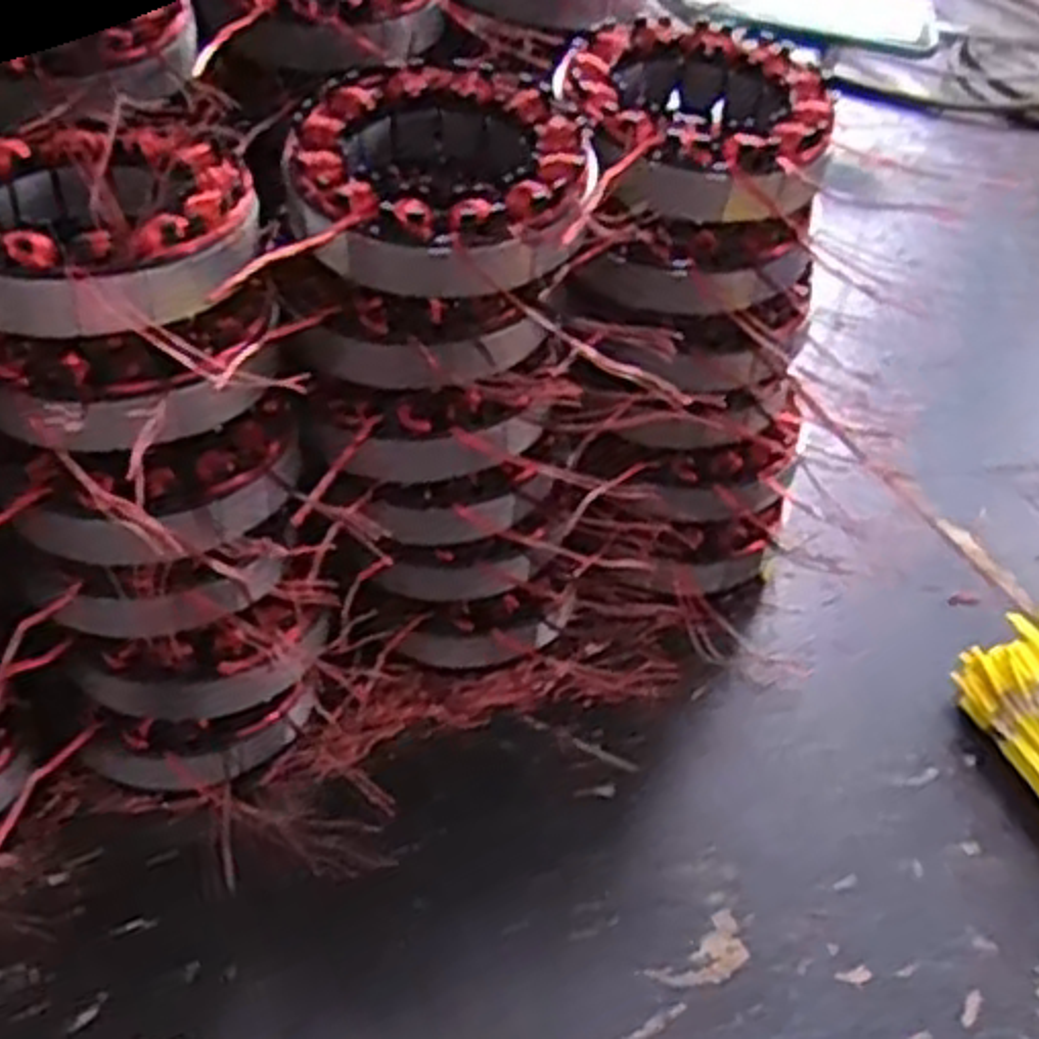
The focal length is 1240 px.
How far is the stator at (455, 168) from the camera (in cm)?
35.9
